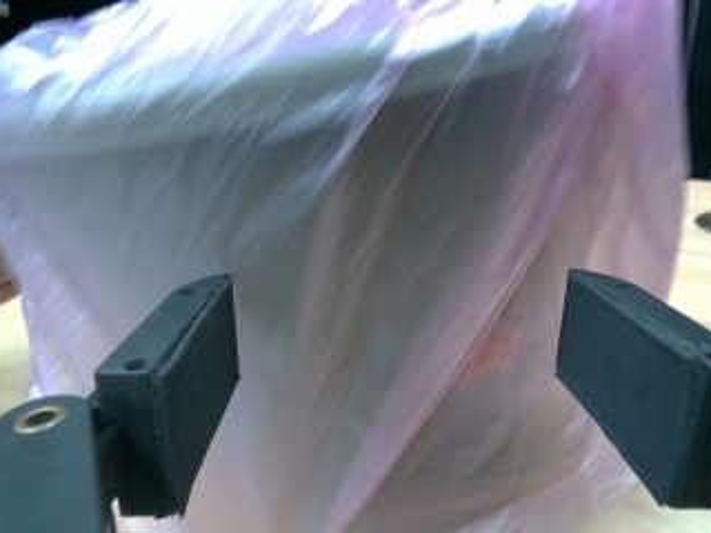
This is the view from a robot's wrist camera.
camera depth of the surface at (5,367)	39.7 cm
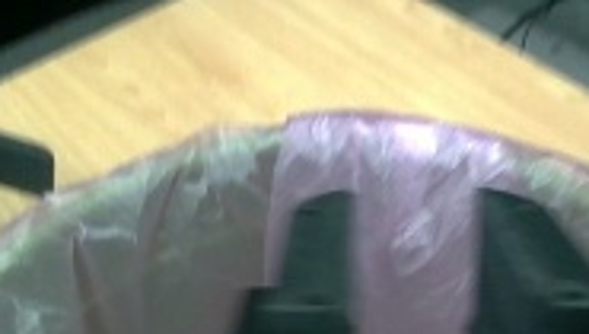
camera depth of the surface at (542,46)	156.5 cm
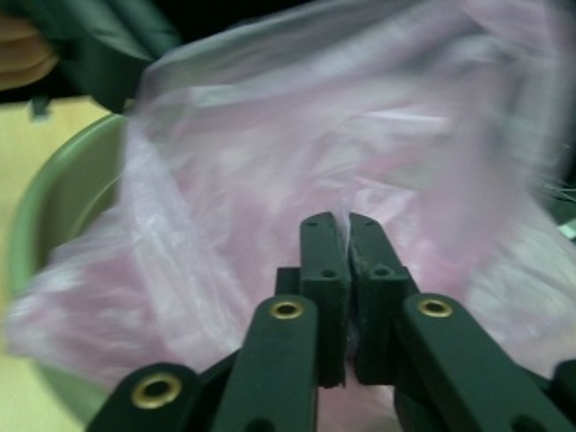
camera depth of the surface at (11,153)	45.5 cm
